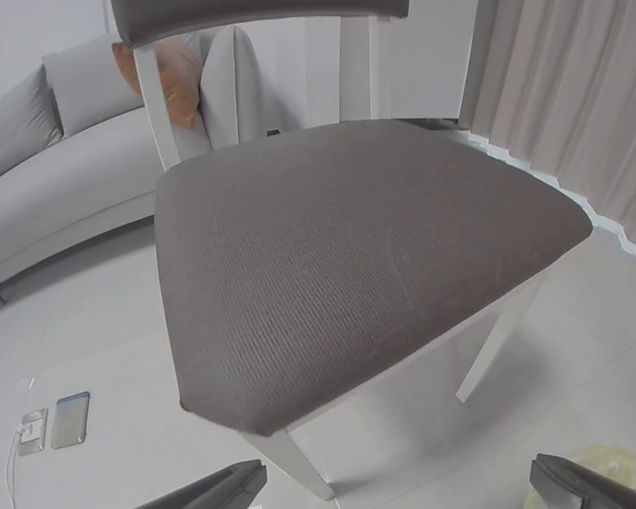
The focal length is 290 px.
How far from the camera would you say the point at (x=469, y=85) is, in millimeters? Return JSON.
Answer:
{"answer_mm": 1705}
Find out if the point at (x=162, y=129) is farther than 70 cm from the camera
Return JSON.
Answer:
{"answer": false}
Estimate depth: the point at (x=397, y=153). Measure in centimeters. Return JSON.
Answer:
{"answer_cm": 31.4}
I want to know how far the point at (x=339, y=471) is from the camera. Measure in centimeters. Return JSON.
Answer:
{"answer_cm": 42.6}
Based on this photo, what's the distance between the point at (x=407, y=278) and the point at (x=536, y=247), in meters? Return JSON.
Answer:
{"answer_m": 0.118}
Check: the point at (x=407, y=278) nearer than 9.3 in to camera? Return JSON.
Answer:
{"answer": true}
